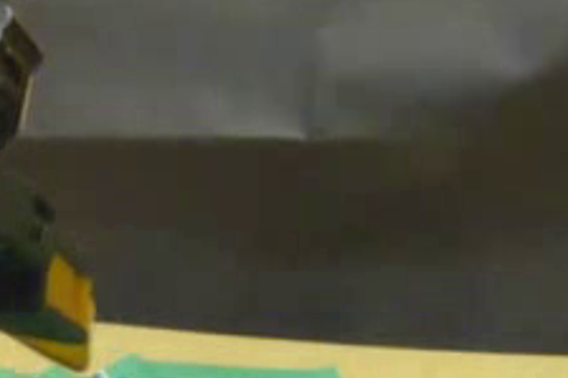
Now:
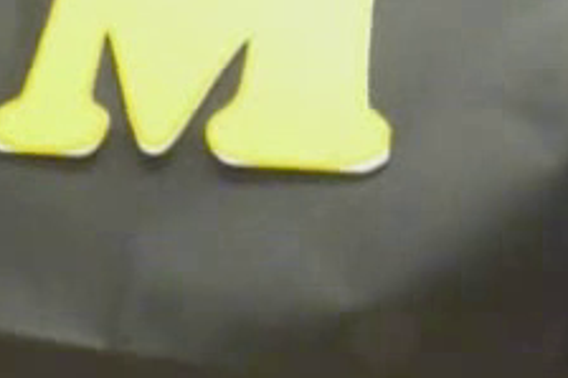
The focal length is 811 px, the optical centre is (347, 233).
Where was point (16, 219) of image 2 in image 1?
[203, 35]
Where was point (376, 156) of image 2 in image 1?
out of view
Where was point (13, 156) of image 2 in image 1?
out of view
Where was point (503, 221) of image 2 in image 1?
out of view
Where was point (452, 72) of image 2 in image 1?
out of view
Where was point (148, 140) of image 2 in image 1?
out of view
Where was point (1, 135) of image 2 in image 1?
out of view
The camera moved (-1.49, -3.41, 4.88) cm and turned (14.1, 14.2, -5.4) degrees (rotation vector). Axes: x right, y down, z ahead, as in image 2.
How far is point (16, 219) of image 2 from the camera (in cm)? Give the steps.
Same point in image 1: (203, 35)
Lens distortion: too large to triangulate
Depth: about 60.3 cm
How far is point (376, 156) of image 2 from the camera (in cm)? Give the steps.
Same point in image 1: out of view, so can't triangulate
Depth: about 60.2 cm
